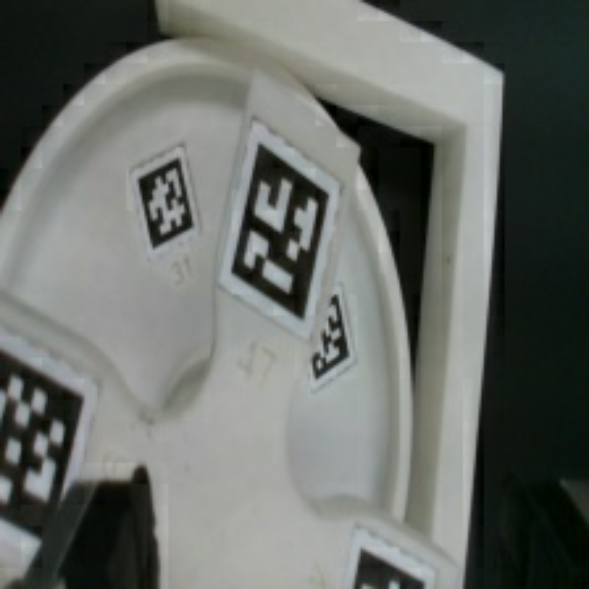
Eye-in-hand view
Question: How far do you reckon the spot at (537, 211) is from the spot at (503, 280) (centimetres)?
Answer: It comes to 3.4cm.

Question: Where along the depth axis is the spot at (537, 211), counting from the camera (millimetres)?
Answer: The camera is 253mm from the spot at (537, 211).

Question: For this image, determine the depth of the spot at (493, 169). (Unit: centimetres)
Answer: Around 21.2cm.

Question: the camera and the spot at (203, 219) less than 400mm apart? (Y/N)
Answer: Y

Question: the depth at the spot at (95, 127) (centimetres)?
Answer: About 18.8cm from the camera.

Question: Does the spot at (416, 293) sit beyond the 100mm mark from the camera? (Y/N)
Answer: Y

